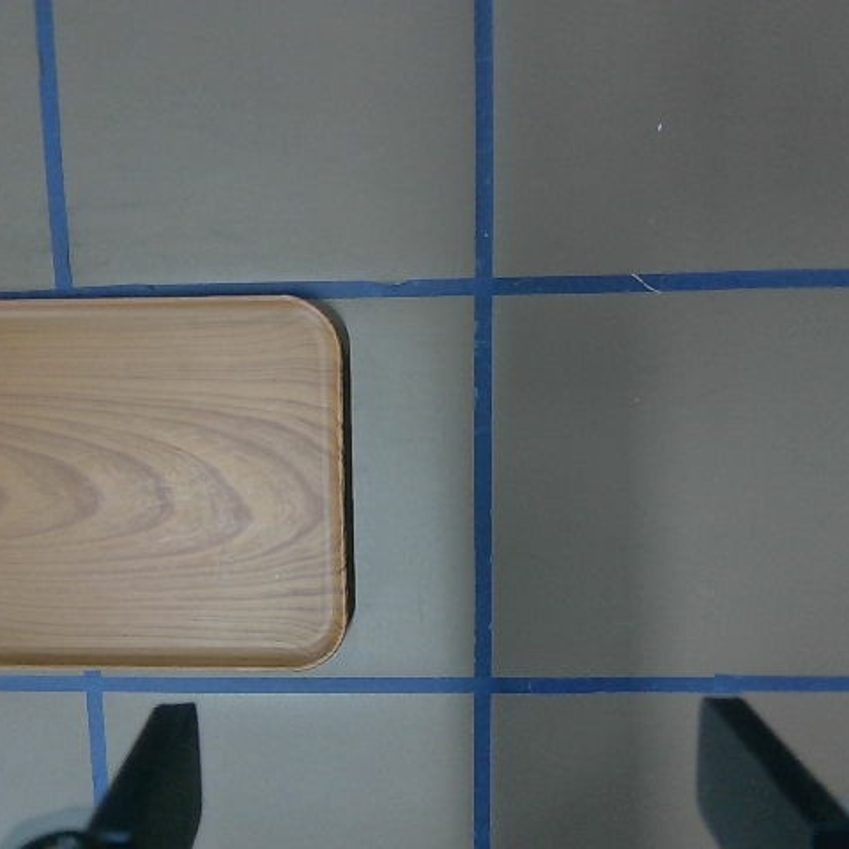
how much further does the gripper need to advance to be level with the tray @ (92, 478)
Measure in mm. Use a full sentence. For the fingertips to be even with the tray, the arm must advance 330 mm.
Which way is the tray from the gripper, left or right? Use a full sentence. The tray lies to the gripper's left.
